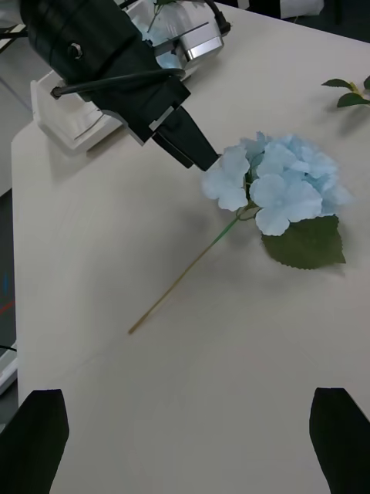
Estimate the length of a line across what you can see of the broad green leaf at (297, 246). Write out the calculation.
True size ~ 8.0 cm
Edges: (267, 252), (341, 238)
Size in the image = sqrt((341 - 267)**2 + (252 - 238)**2) = 75 px
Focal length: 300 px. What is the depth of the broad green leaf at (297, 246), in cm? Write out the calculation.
Depth = focal length * true size / size in the image = 300 * 8.0 / 75 = 32.0 cm
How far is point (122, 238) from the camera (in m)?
0.491
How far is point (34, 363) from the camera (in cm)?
43.8
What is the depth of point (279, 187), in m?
0.286
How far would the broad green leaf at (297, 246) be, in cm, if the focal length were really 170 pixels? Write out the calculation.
Depth = focal length * true size / size in the image = 170 * 8.0 / 75 = 18.1 cm
